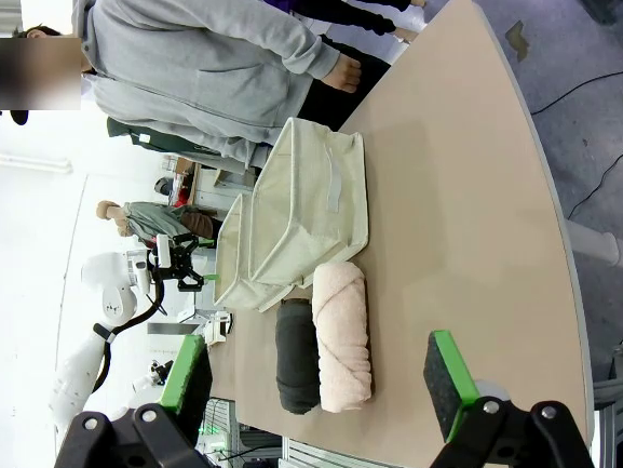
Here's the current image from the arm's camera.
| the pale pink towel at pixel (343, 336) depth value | 523 mm |
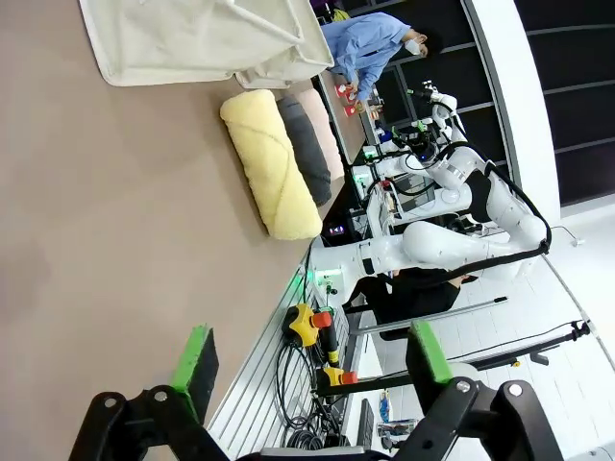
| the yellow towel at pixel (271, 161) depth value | 457 mm |
